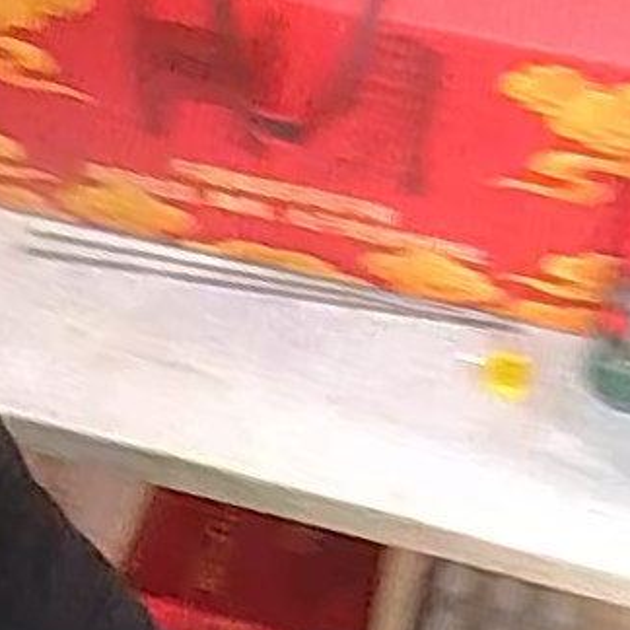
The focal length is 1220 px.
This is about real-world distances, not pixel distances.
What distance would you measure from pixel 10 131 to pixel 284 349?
239 millimetres

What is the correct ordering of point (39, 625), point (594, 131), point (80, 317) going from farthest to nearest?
1. point (80, 317)
2. point (594, 131)
3. point (39, 625)

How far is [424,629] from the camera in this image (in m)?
1.27

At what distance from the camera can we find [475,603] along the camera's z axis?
1289 mm

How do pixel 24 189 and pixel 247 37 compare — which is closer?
pixel 247 37

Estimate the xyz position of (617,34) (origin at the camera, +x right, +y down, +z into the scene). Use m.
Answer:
(0.174, -0.162, 0.686)

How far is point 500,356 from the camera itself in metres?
0.83

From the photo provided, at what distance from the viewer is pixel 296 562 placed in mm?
997

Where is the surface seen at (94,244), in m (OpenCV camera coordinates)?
(-0.159, -0.052, 0.882)

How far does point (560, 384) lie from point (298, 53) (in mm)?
287

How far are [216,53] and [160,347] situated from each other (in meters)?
0.20

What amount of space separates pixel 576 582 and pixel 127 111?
1.342 ft

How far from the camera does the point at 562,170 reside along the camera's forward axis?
2.479 ft

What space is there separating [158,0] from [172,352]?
0.760 ft

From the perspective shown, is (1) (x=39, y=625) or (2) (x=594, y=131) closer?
(1) (x=39, y=625)

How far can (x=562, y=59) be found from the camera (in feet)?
2.30

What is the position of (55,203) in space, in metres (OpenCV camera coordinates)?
(-0.185, -0.080, 0.871)

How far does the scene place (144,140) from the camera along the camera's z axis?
31.75 inches

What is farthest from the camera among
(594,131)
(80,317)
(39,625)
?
(80,317)

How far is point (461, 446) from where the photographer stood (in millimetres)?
794

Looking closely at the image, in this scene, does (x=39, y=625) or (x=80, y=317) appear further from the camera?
(x=80, y=317)

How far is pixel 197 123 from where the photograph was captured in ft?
2.58

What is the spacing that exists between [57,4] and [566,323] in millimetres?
399
